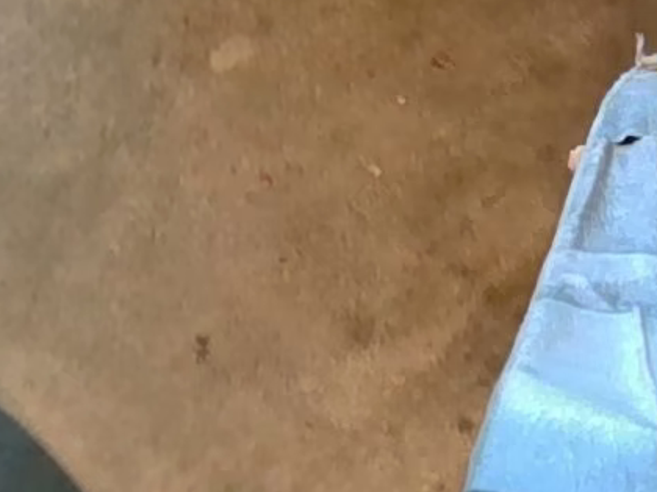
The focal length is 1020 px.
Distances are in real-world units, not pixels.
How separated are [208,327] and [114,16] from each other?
195 mm

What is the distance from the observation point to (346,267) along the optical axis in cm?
62.1

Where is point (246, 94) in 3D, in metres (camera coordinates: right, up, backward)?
(-0.046, 0.091, -0.628)

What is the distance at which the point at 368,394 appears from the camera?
62.4 cm

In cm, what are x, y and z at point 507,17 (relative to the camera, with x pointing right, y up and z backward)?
(10.3, 13.3, -58.2)

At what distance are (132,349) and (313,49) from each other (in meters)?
0.210

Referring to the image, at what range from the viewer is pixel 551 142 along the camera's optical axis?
0.580 meters

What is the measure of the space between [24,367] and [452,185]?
28.2 centimetres

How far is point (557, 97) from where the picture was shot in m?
0.578

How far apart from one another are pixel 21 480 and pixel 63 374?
0.229ft

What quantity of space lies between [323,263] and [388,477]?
13.3 centimetres

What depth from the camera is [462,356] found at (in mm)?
607

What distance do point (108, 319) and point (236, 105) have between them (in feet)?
0.492

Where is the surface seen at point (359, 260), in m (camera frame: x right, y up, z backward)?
(0.020, -0.008, -0.618)

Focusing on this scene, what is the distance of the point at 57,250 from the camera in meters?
0.669

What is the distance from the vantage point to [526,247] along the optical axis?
1.931ft

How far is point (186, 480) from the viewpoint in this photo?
65.9cm

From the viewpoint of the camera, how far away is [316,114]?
2.026ft
